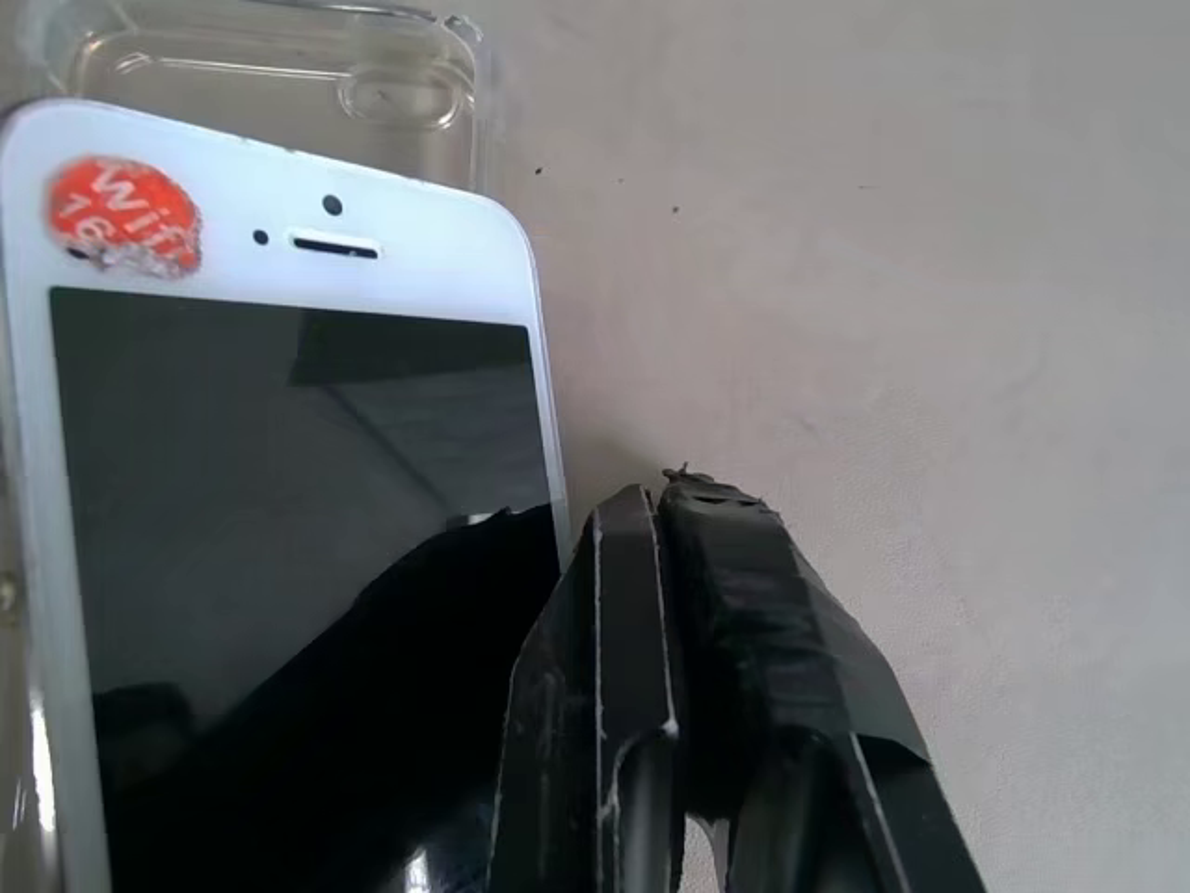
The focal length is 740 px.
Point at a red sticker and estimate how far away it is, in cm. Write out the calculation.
Location: (123, 209)
Edges: (117, 266), (131, 161)
Size in pixels = sqrt((131 - 117)**2 + (266 - 161)**2) = 106 px
True size ~ 1.1 cm
Depth = focal length * true size / size in pixels = 740 * 1.1 / 106 = 7.7 cm
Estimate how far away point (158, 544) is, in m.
0.072
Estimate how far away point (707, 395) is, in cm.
11.1
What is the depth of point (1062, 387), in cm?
12.8
